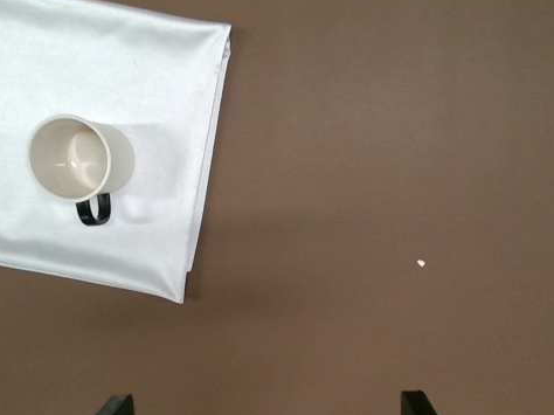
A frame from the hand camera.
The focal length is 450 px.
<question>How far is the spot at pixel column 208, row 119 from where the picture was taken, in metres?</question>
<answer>0.578</answer>
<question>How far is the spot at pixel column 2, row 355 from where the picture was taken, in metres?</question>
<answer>0.623</answer>
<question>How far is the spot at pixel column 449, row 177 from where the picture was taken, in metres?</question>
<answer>0.568</answer>
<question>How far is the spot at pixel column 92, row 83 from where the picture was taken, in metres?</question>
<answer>0.584</answer>
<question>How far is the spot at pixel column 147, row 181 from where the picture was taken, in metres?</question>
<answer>0.591</answer>
